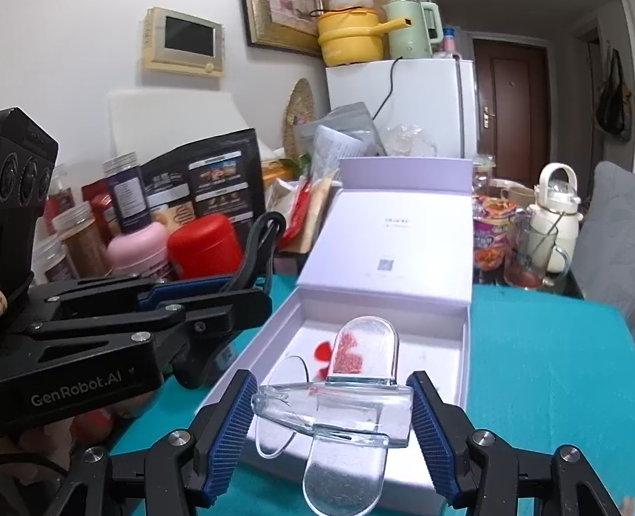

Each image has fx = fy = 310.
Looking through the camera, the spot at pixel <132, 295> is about 5 inches away.
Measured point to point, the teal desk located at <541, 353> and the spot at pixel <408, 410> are 13 inches apart.
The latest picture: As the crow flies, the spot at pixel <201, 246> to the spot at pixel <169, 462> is 14 inches.
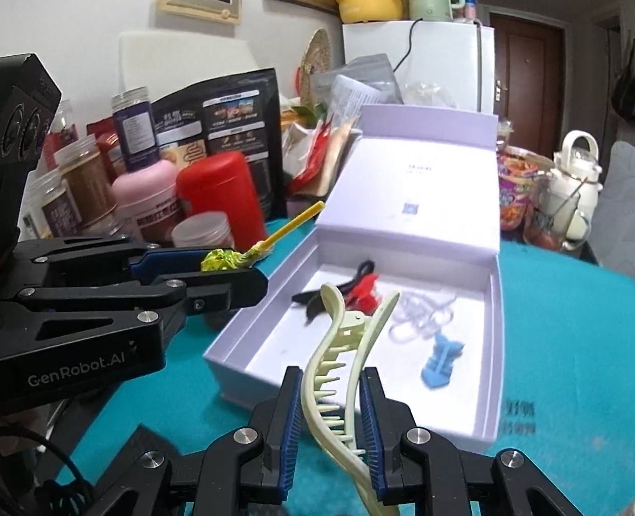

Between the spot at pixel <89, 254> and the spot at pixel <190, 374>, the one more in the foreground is the spot at pixel <89, 254>.
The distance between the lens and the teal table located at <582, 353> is 9 inches.
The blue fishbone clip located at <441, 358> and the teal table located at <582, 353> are 7 inches apart.
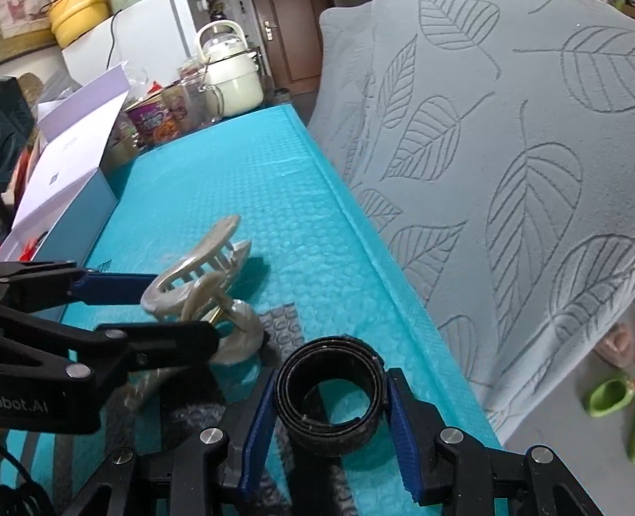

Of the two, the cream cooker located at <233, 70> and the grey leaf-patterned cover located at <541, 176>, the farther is the cream cooker.
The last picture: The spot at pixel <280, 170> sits 11 inches from the camera.
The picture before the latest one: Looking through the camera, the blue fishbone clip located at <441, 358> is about 10 inches away.
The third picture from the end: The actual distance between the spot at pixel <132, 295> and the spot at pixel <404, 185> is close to 18 inches.
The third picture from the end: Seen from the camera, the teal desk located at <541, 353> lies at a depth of 11 inches.
